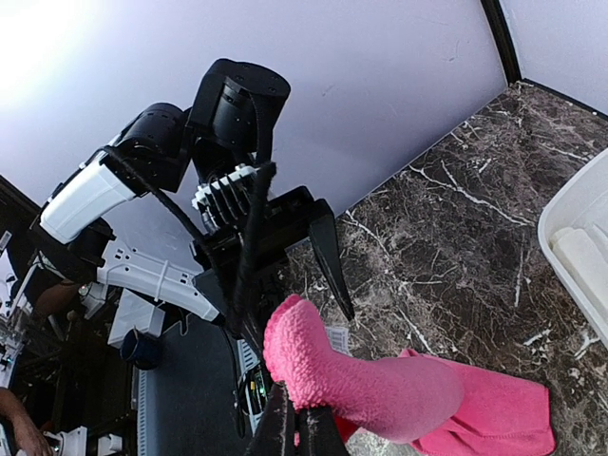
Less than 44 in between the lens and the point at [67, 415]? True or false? false
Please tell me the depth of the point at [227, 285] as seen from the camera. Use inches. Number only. 9.2
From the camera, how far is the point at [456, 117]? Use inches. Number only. 25.5
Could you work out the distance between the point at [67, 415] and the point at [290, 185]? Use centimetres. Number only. 320.3
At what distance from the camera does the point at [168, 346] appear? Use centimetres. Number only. 75.1
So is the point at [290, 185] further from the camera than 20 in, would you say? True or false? true
